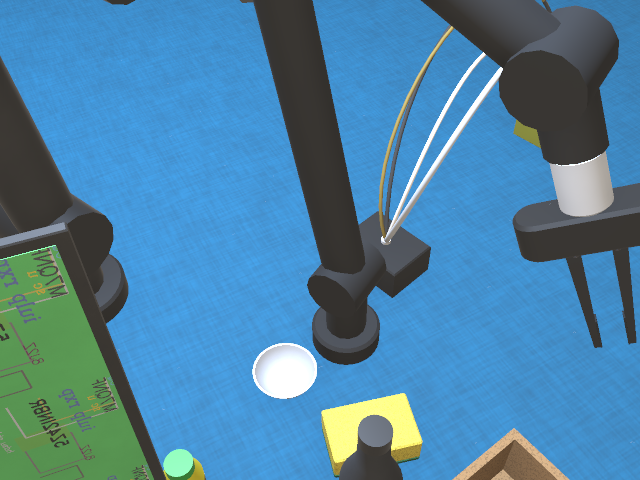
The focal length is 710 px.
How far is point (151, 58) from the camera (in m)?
1.406
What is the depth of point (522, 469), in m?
0.779
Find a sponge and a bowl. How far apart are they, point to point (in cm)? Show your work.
Sponge: at (348, 420), depth ≈ 81.7 cm
Bowl: at (284, 370), depth ≈ 90.7 cm
Difference across the image ≈ 8.8 cm
Depth difference = 90.7 - 81.7 = 9.0 cm
Total distance = √(difference across the image² + depth difference²) = √(8.8² + 9.0²) = 12.6 cm
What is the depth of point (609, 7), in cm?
151.9
